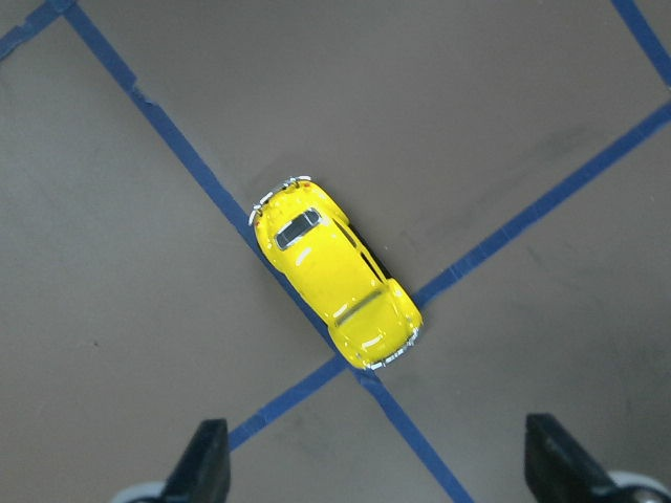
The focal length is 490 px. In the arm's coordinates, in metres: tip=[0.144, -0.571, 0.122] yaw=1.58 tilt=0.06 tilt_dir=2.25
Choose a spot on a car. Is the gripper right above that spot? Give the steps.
Car: at (306, 236)
Where the gripper would land: (352, 347)
Offset right in the picture ≈ -0.022 m
Offset up in the picture ≈ 0.060 m
Picture right, in the arm's axes = (cos(yaw), sin(yaw)) = (cos(1.58), sin(1.58)) = (-0.009, 1.000)
Picture up, in the arm's axes = (-sin(yaw), cos(yaw)) = (-1.000, -0.009)
Move = offset right · picture right + offset up · picture up = -0.022 · (-0.009, 1.000) + 0.060 · (-1.000, -0.009) = (-0.060, -0.023) m
New position = tip + move = (0.144, -0.571) + (-0.060, -0.023) = (0.084, -0.594) m
Length of the move = √((-0.060)² + (-0.023)²) = 0.064 m
Lined up (within 0.02 m)? 0.064 ≥ 0.02, so no
